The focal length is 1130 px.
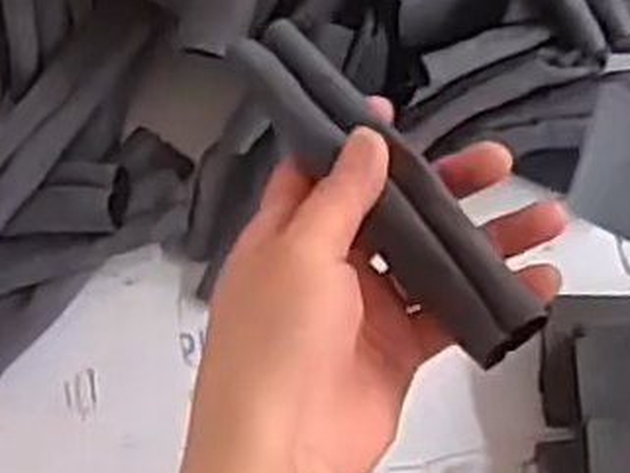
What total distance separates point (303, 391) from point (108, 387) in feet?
0.759

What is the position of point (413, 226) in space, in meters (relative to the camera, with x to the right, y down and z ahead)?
(0.034, -0.003, 0.397)

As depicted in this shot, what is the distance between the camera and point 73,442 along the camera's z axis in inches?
21.27

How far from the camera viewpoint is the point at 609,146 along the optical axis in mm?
333

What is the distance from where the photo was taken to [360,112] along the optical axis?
41.4cm

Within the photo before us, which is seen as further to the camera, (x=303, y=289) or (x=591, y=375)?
(x=591, y=375)

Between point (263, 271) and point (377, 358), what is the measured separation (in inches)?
2.19

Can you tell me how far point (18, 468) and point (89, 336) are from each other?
0.070 meters

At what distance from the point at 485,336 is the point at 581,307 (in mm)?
154

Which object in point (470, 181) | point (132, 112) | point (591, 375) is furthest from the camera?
point (132, 112)

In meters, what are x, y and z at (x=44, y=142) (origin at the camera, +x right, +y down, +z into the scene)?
(-0.133, -0.046, 0.562)

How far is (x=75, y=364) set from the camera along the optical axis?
55.5cm

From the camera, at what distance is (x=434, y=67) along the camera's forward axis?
509 mm

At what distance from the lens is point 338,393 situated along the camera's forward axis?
35.3 cm

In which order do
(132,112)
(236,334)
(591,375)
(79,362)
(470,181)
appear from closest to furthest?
(236,334) < (470,181) < (591,375) < (79,362) < (132,112)

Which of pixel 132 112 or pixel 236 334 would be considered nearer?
pixel 236 334

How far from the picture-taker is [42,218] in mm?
551

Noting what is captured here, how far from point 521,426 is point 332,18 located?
8.59 inches

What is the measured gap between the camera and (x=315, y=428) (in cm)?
34.5

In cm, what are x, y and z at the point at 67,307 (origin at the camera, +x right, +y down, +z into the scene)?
(-12.2, 3.5, 56.5)

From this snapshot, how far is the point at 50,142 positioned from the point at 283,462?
0.920ft

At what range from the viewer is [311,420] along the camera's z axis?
0.344 m

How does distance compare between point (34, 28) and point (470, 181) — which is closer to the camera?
point (470, 181)
